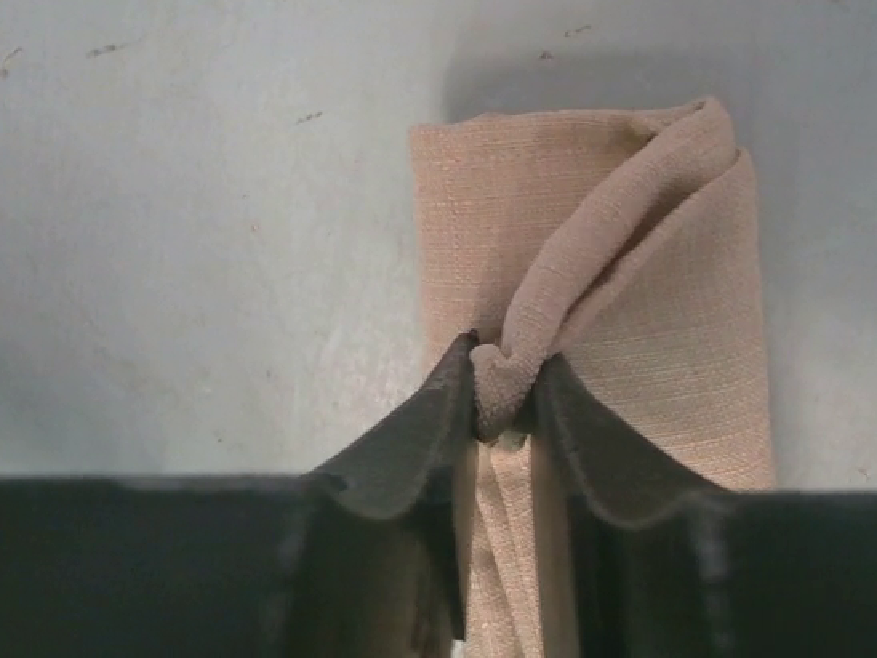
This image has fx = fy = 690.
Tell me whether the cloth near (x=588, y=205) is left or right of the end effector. That's right.
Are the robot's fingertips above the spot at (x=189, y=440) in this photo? Yes.
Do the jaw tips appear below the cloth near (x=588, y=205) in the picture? Yes.
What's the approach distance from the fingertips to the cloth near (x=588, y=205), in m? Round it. Around 0.03 m forward.
